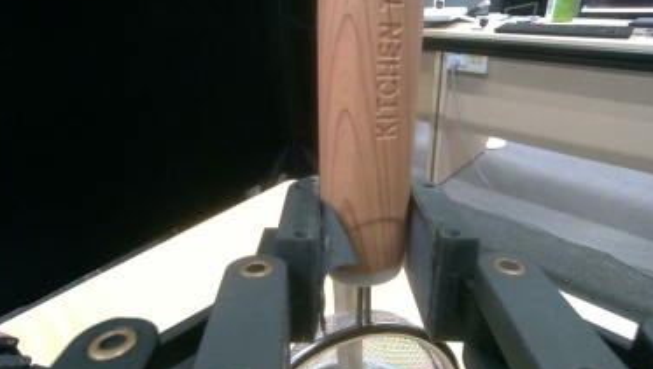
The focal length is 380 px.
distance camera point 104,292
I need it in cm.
~48.4 cm
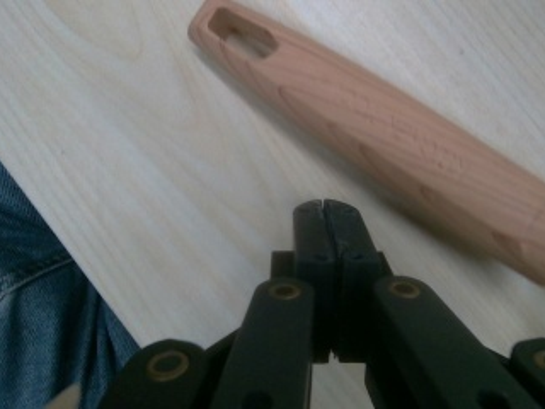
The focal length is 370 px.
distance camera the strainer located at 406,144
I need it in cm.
~9.3 cm
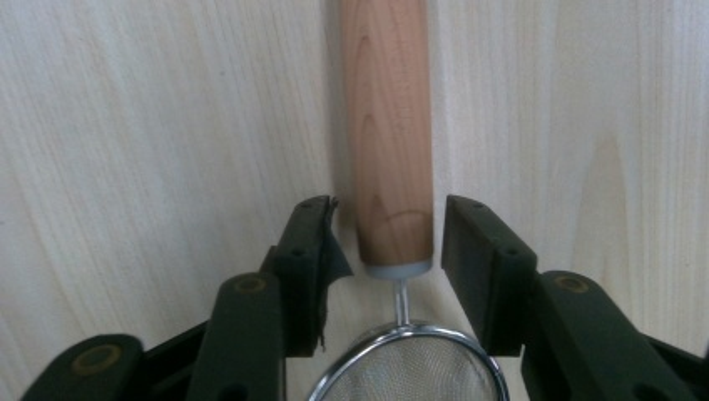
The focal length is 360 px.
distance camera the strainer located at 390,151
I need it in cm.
~9.0 cm
